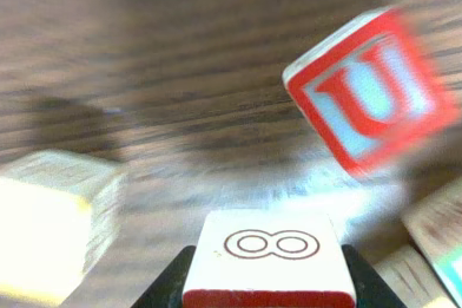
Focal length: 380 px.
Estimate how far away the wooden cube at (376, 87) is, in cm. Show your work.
True size ≈ 3.0 cm
Edges: (315, 127), (425, 56)
Size in the image = √((425 − 315)² + (127 − 56)²) = 131 px
Depth = focal length × true size ÷ size in the image = 380 × 3.0 ÷ 131 = 8.7 cm
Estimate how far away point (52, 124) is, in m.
0.126
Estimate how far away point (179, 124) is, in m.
0.125
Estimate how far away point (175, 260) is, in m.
0.086
